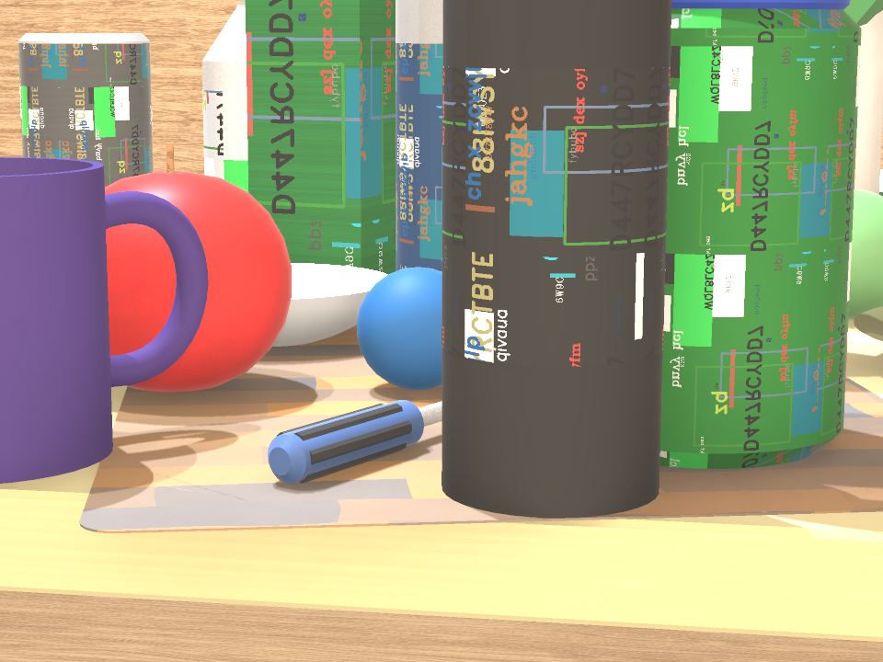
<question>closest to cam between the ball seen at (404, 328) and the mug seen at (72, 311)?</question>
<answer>The mug</answer>
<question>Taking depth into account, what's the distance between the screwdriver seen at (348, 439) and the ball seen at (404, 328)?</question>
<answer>0.098 m</answer>
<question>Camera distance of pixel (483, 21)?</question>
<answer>0.427 m</answer>
